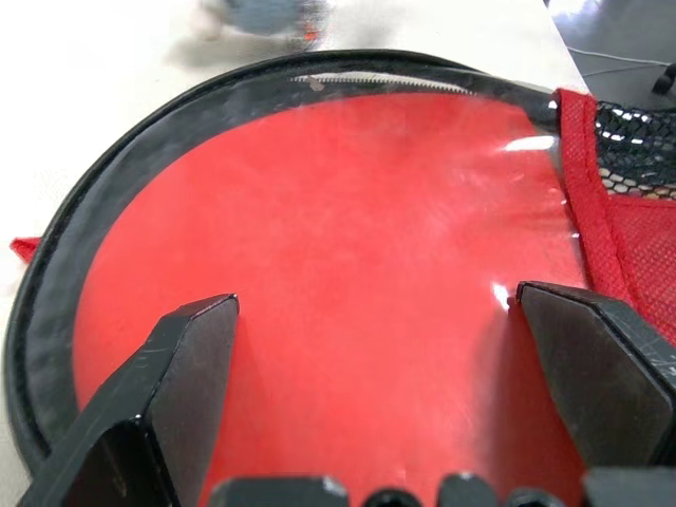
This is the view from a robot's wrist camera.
Give me the depth of the spot located at (318, 297). [inches]
=> The spot located at (318, 297) sits about 4.3 in away.
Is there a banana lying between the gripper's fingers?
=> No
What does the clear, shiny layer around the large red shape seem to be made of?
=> Clear plastic
How far from the camera would you say the point at (236, 292) is? [inches]
=> Estimated at 4.4 in.
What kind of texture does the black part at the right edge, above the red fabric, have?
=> An open mesh or net
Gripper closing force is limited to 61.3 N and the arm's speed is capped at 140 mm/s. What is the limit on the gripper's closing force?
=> The gripper's closing force is limited to 61.3 N.
